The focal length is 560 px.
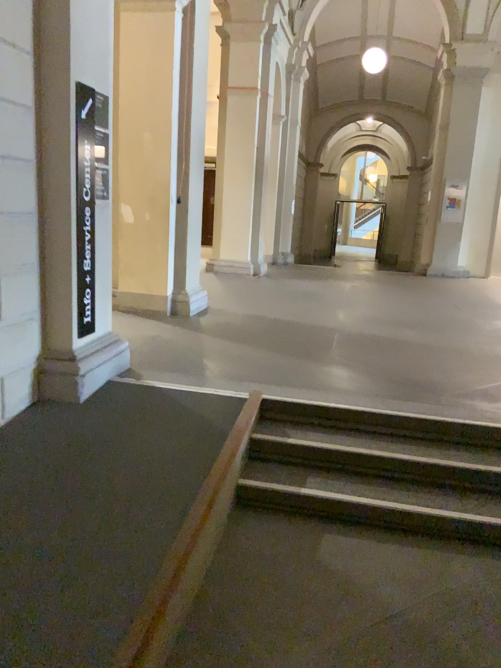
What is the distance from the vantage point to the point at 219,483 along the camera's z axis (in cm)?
263

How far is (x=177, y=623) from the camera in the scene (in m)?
2.05

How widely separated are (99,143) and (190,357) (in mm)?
1698

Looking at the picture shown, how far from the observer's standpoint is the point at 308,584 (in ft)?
7.88

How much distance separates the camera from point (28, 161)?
2975mm

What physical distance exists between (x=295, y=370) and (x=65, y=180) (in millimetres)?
2063

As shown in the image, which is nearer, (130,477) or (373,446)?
(130,477)

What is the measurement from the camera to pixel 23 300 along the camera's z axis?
10.2ft

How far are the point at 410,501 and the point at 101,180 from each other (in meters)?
2.62

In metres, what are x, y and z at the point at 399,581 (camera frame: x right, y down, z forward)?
(0.66, 1.13, 2.46)

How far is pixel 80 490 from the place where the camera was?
246 centimetres

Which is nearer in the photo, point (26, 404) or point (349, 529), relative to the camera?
point (349, 529)

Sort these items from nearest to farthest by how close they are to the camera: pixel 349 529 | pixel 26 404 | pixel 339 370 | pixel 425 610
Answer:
pixel 425 610
pixel 349 529
pixel 26 404
pixel 339 370

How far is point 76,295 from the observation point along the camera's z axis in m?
3.42

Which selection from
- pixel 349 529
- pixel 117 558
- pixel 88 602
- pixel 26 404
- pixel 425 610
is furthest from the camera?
pixel 26 404

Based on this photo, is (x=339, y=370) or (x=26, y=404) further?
(x=339, y=370)

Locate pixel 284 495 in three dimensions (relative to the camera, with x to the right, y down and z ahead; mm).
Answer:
(188, 909, 2986)

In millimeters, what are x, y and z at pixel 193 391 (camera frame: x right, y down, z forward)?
(-365, 419, 3592)

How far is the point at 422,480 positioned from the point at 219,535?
1.22 meters

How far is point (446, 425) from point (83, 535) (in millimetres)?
2208

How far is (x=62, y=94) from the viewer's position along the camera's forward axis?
3.13 meters

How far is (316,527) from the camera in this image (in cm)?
283

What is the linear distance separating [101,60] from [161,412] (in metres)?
2.10
